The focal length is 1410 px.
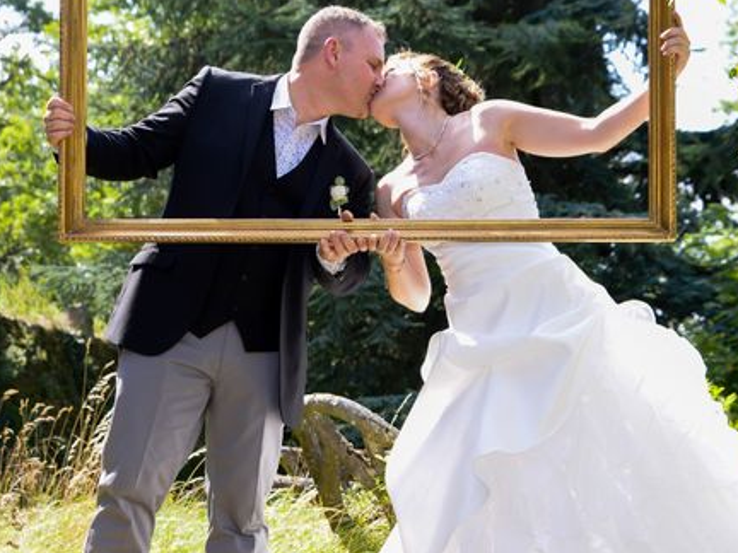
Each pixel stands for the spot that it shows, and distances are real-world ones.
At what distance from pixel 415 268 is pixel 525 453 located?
0.75m

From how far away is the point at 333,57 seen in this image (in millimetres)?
4392

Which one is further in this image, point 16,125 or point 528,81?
point 16,125

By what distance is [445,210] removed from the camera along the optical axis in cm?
438

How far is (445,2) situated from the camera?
6.09 m

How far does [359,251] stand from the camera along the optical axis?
437 centimetres

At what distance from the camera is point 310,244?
4.45m

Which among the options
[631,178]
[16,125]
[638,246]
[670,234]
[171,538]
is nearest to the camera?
[670,234]

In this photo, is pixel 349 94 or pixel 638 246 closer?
pixel 349 94

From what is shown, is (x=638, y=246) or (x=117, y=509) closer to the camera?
(x=117, y=509)

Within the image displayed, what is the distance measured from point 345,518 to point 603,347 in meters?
2.57

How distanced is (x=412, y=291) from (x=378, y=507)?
2419 mm

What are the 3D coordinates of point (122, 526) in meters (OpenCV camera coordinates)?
(-0.76, 0.77, 4.32)

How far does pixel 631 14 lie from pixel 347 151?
1335 mm

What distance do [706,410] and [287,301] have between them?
1.38 m

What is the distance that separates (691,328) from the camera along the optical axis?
35.4 feet

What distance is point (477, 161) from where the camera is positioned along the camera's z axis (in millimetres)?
4446

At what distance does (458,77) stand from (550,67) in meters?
1.05

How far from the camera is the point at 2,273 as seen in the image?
1434cm

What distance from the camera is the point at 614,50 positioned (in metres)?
5.43

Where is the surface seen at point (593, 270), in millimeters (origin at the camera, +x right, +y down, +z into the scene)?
(1386, -36, 8745)

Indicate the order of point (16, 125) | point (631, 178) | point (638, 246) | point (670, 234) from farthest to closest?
point (16, 125) → point (638, 246) → point (631, 178) → point (670, 234)

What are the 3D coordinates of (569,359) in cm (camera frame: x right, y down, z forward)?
(61, 25, 429)
